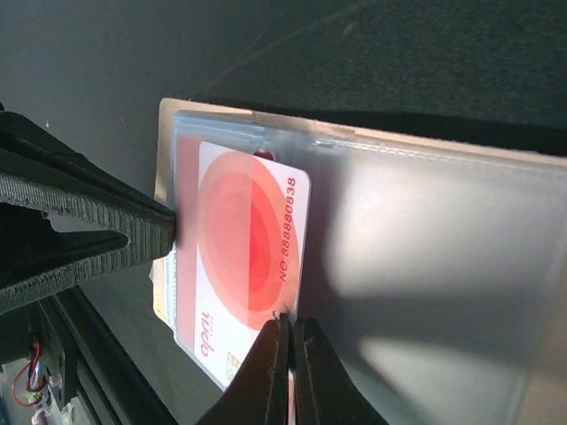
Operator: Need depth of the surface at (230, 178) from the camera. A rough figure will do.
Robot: 10 centimetres
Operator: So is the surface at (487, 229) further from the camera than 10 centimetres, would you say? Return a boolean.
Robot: false
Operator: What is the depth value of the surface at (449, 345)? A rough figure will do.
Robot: 8 centimetres
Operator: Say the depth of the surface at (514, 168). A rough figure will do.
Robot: 7 centimetres
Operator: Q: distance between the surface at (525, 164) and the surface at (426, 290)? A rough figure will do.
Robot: 3 centimetres
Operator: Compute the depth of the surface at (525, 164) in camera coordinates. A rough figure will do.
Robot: 6 centimetres
